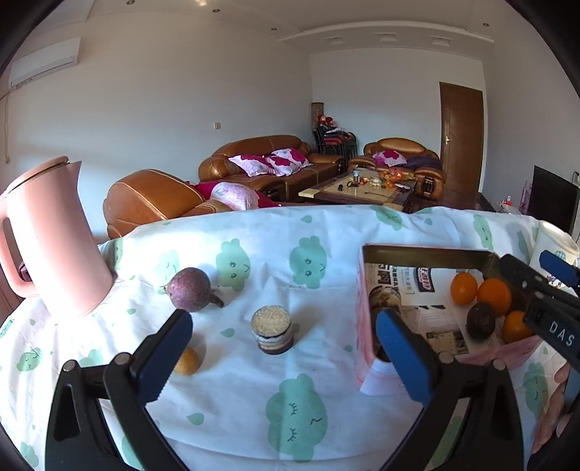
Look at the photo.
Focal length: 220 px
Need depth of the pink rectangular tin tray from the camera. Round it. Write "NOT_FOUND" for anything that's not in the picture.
15 centimeters.

